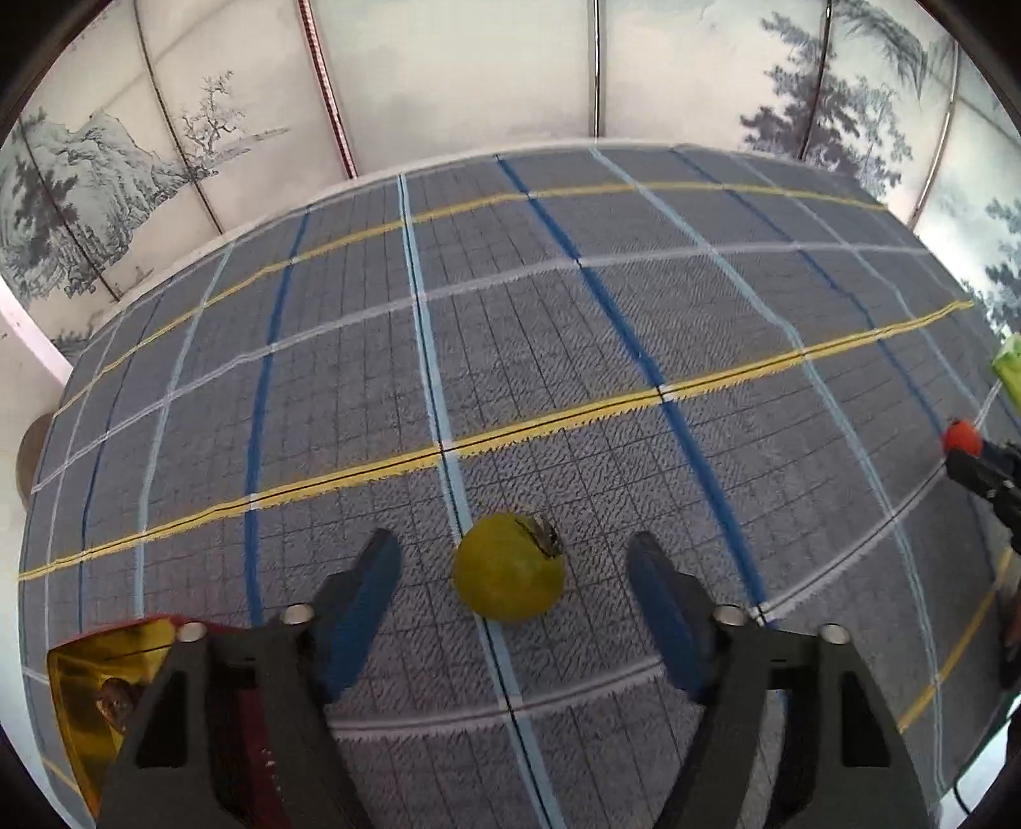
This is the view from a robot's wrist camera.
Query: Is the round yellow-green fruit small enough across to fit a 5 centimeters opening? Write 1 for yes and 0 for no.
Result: 1
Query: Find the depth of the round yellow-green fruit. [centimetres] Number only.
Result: 11.4
